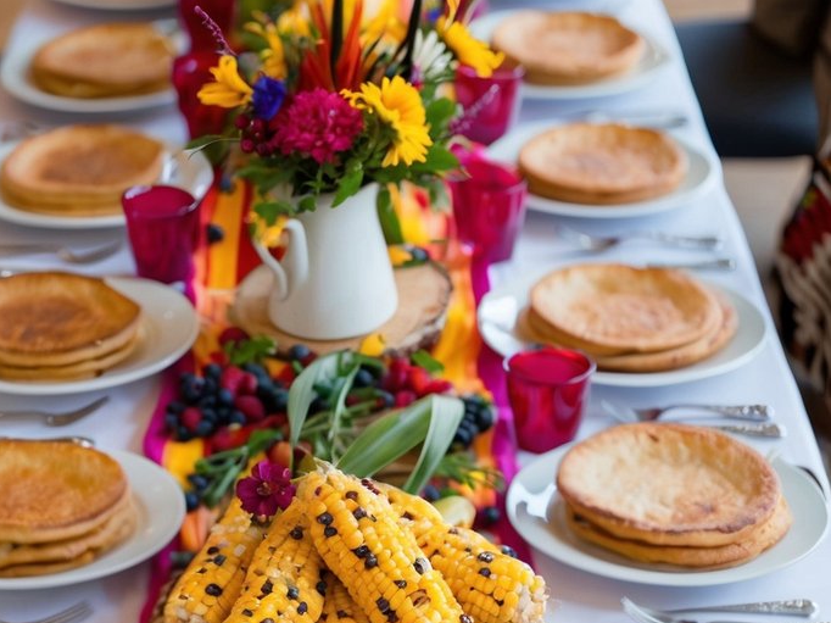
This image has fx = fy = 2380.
**How far away from the viewer does the white ceramic plate near (135,549) sit?**
2.01 metres

**How far away from the viewer does the white ceramic pitcher near (332,271) sit?**
2.24 metres

**How far away from the viewer does point (53,106) sit?**
2.75 metres

**How far away from the viewer does point (5,305) sit?**
2.32 metres

**How far away from the viewer does point (85,170) sit?**
2.60 metres

**How far away from the viewer does point (138,153) sit?**
2.62 metres

**Please compute the straight-line distance between the white ceramic pitcher near (332,271) and the white ceramic plate near (135,549).**
0.38 metres

**What is the distance between point (53,106) and point (5,305), measured point to point?**
0.50 metres

